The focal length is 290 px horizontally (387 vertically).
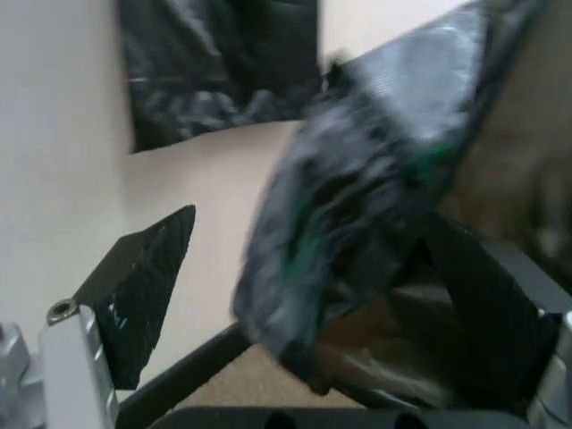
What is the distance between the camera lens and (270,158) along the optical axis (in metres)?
0.622

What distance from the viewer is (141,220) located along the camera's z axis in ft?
1.485

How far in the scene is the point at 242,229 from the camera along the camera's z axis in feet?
2.019

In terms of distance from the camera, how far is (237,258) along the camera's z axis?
0.622 meters
